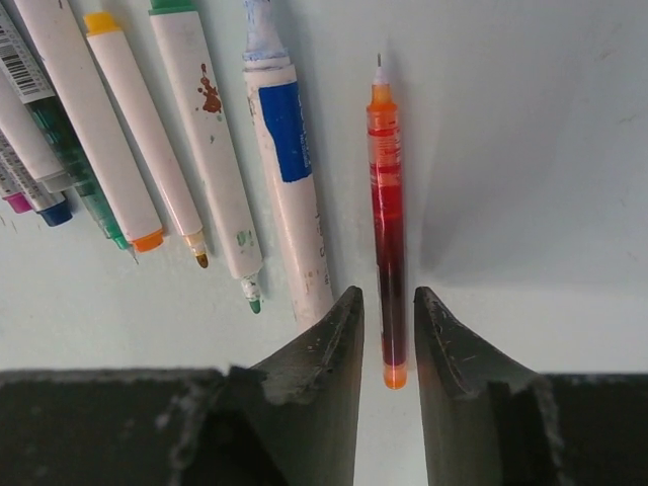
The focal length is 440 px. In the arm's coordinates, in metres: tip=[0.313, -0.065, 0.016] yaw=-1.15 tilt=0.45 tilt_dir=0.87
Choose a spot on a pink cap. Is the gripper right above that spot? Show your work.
Pink cap: pixel (20, 205)
Where the gripper would land: (393, 278)
Offset right in the picture: about -0.142 m
Offset up in the picture: about 0.024 m
Picture right, in the arm's axes = (cos(yaw), sin(yaw)) = (cos(-1.15), sin(-1.15)) = (0.408, -0.913)
Picture up, in the arm's axes = (-sin(yaw), cos(yaw)) = (0.913, 0.408)
Move = offset right * picture right + offset up * picture up = -0.142 * (0.408, -0.913) + 0.024 * (0.913, 0.408) = (-0.036, 0.139) m
New position = tip + move = (0.313, -0.065) + (-0.036, 0.139) = (0.277, 0.074) m
Distance to move = sqrt((-0.036)^2 + 0.139^2) = 0.144 m
Lined up (within 0.02 m)? 0.144 >= 0.02, so no
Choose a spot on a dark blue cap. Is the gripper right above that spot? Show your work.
Dark blue cap: pixel (56, 215)
Where the gripper would land: (393, 278)
Offset right in the picture: about -0.129 m
Offset up in the picture: about 0.020 m
Picture right, in the arm's axes = (cos(yaw), sin(yaw)) = (cos(-1.15), sin(-1.15)) = (0.408, -0.913)
Picture up, in the arm's axes = (-sin(yaw), cos(yaw)) = (0.913, 0.408)
Move = offset right * picture right + offset up * picture up = -0.129 * (0.408, -0.913) + 0.020 * (0.913, 0.408) = (-0.034, 0.126) m
New position = tip + move = (0.313, -0.065) + (-0.034, 0.126) = (0.279, 0.061) m
Distance to move = sqrt((-0.034)^2 + 0.126^2) = 0.131 m
Lined up (within 0.02 m)? 0.131 >= 0.02, so no
